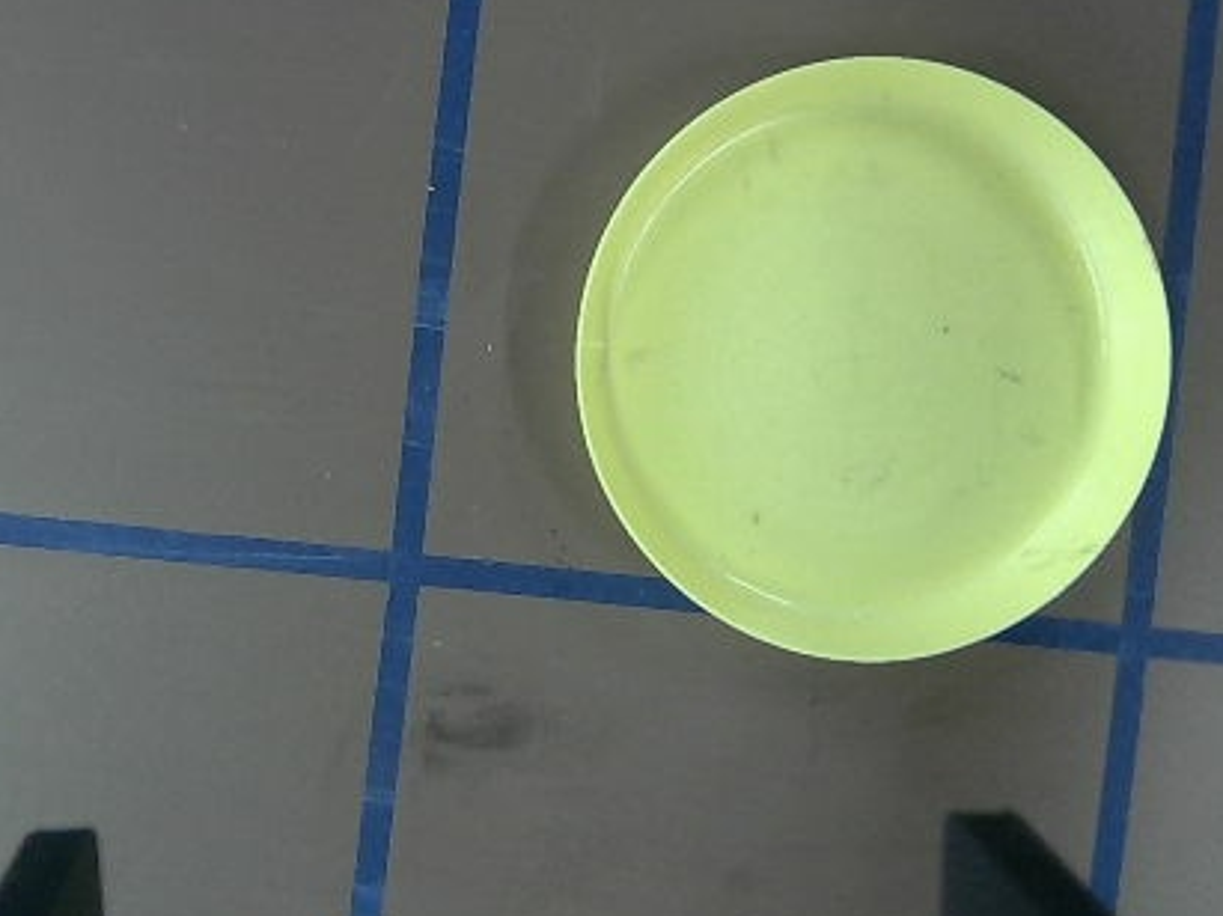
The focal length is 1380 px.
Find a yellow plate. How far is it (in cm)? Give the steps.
Pixel: (873, 346)
Edge pixels: (873, 57), (873, 658)
Span in the image = 658 − 57 = 601 px
Physical span ≈ 18.5 cm
Depth = focal length × physical span / span in the image = 1380 × 18.5 / 601 = 42.5 cm
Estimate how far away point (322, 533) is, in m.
0.432
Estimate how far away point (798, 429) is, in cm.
43.2
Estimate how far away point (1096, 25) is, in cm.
43.6
